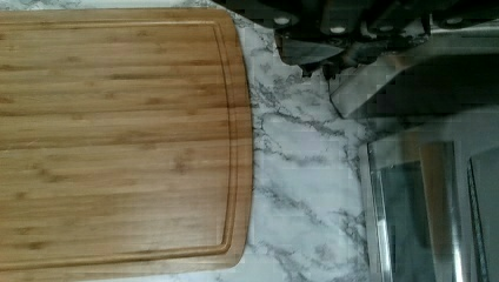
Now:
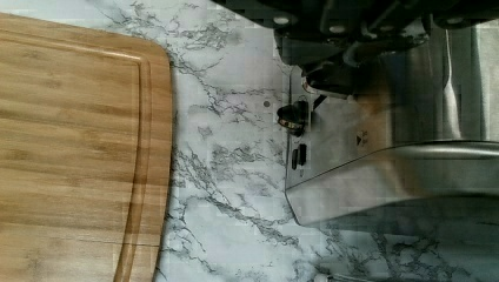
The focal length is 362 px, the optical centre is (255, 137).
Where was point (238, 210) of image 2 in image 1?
[298, 118]
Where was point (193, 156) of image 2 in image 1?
[260, 86]
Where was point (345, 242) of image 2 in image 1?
[379, 128]
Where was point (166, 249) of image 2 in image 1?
[256, 149]
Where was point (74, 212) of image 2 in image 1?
[196, 131]
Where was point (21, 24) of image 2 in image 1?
[130, 13]
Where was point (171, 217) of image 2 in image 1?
[254, 129]
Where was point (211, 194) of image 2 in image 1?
[278, 109]
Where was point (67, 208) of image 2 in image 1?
[191, 129]
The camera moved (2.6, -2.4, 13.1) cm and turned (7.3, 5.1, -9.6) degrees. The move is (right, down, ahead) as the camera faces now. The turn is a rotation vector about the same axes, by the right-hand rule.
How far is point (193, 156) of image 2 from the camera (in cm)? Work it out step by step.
Same point in image 1: (260, 86)
Lens distortion: small
With the camera's turn undone = (260, 86) rotated by (-7.3, -5.1, 9.6) degrees = (232, 131)
Shift in x = 232 - 193 = 39 px
Pixels from centre = 232 - 255 = -23 px
Depth = (focal length * move right - pixels from centre * move ahead) / shift = (362 * 2.6 - (-23) * 13.1) / 39 = (941.2 - (-301.3)) / 39 = 1242.5 / 39 = 31.9 cm
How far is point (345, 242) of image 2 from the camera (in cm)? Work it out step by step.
Same point in image 1: (379, 128)
Lens distortion: small
With the camera's turn undone = (379, 128) rotated by (-7.3, -5.1, 9.6) degrees = (341, 192)
Shift in y = 192 - 242 = -50 px
Pixels from centre = 192 - 137 = 55 px
Depth = (focal length * move down - pixels from centre * move ahead) / shift = (362 * (-2.4) - 55 * 13.1) / (-50) = (-868.8 - 720.5) / (-50) = -1589.3 / (-50) = 31.8 cm
